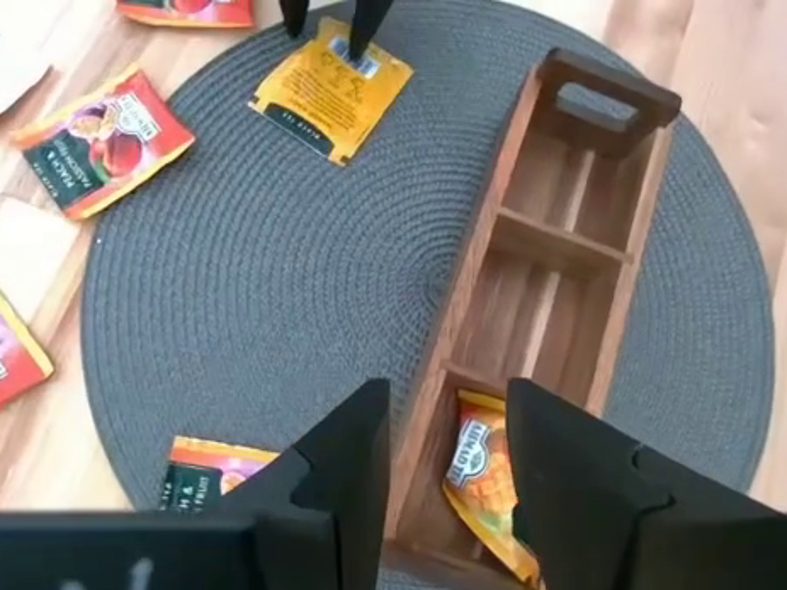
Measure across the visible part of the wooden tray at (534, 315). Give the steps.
Real size ≈ 7.8 cm
Edges: (450, 299), (615, 356)
Size in the image = √((615 − 450)² + (356 − 299)²) = 175 px
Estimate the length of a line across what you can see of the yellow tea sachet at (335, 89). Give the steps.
Real size ≈ 6.4 cm
Edges: (288, 58), (380, 119)
Size in the image = √((380 − 288)² + (119 − 58)²) = 110 px
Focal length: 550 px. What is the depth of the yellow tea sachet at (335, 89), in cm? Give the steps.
Depth = focal length × real size ÷ size in the image = 550 × 6.4 ÷ 110 = 32.0 cm
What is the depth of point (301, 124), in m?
0.31
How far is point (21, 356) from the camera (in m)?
0.26
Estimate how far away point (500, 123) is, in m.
0.32
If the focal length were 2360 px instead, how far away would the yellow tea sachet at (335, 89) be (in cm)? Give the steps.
Depth = focal length × real size ÷ size in the image = 2360 × 6.4 ÷ 110 = 137.3 cm
